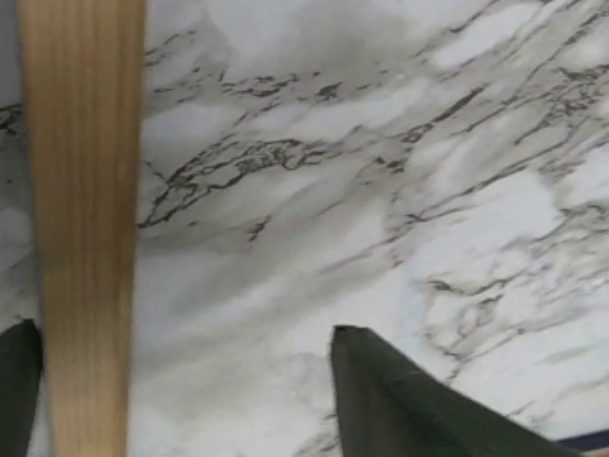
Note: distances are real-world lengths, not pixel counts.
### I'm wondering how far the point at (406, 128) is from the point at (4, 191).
around 3 inches

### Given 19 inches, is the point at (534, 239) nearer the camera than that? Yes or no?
yes

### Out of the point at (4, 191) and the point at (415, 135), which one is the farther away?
the point at (415, 135)

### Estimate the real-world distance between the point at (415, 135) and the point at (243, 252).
around 2 inches

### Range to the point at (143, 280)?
around 6 inches

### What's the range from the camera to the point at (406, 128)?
around 6 inches

